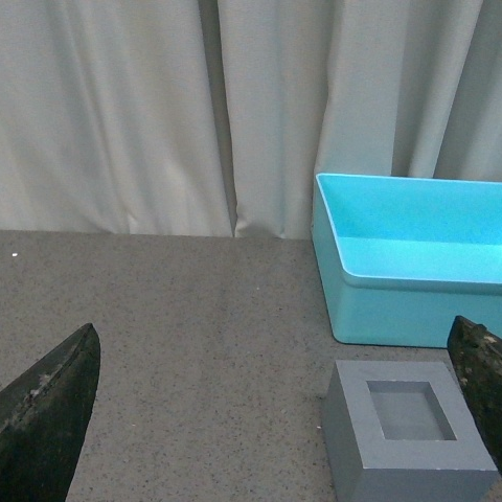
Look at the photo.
### I want to point straight at the square-recess cube @ x=408, y=440. In my camera view, up or down?
down

### How far to the left or right of where the gripper is pointing is the square-recess cube @ x=408, y=440 in mm?
right: 112 millimetres

### How far should the end effector advance along its axis to be level with the square-recess cube @ x=408, y=440 in mm?
104 millimetres

